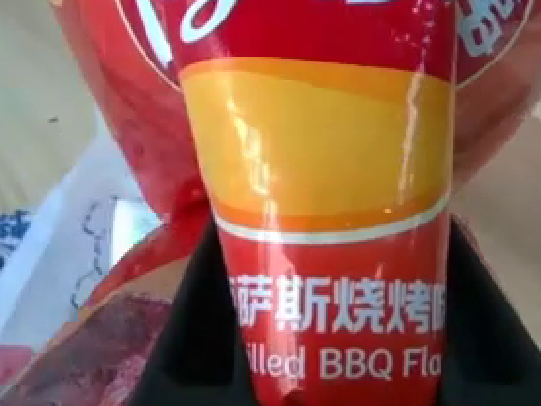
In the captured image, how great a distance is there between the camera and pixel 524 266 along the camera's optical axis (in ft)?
1.410

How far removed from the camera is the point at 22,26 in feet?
1.805

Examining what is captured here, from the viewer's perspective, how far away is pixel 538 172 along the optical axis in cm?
50.2

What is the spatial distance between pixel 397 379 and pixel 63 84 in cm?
47.5

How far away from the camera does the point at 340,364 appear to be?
0.071 m

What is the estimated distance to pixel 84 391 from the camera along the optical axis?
4.06 inches

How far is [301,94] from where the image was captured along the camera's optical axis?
68 mm

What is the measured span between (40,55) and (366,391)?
51.3 cm

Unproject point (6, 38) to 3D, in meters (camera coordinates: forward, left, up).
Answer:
(0.534, 0.218, 0.137)

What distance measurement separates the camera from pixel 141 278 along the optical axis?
116mm

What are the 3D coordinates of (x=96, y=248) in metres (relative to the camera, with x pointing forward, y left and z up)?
(0.321, 0.087, -0.023)

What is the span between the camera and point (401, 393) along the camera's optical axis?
0.072 meters

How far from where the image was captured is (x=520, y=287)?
41.5cm

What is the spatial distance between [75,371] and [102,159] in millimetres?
244

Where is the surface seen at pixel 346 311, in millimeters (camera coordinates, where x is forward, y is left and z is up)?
(70, -8, -12)

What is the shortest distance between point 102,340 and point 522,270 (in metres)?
0.376
